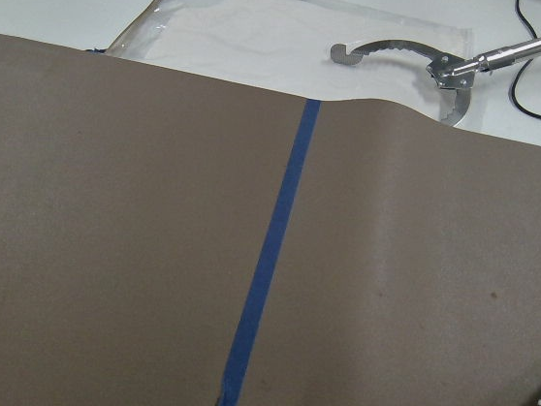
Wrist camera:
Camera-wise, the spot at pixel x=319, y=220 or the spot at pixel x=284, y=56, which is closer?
The closer one is the spot at pixel x=319, y=220.

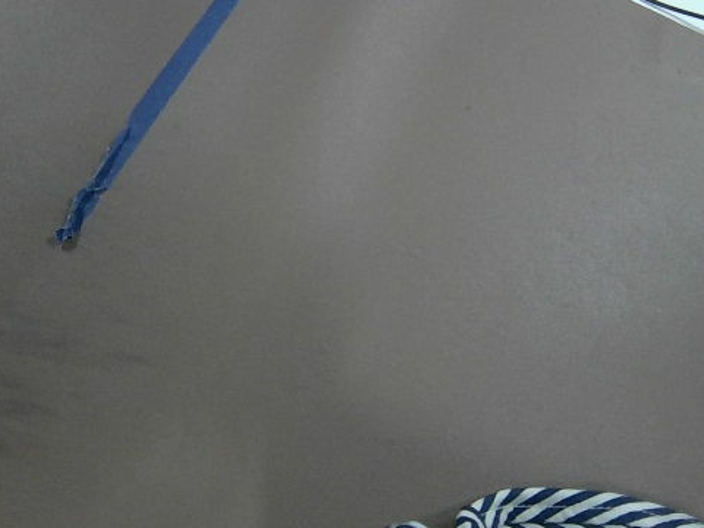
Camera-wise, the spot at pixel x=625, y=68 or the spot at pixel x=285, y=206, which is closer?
The closer one is the spot at pixel x=285, y=206.

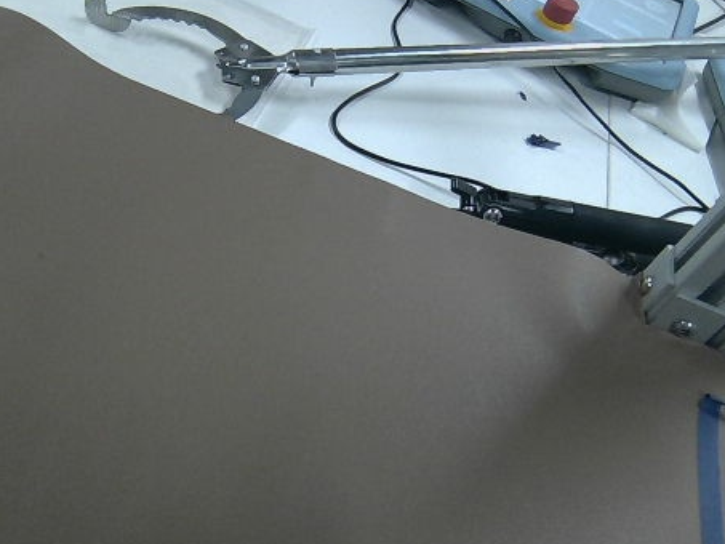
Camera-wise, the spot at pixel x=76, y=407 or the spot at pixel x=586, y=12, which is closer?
The closer one is the spot at pixel x=76, y=407.

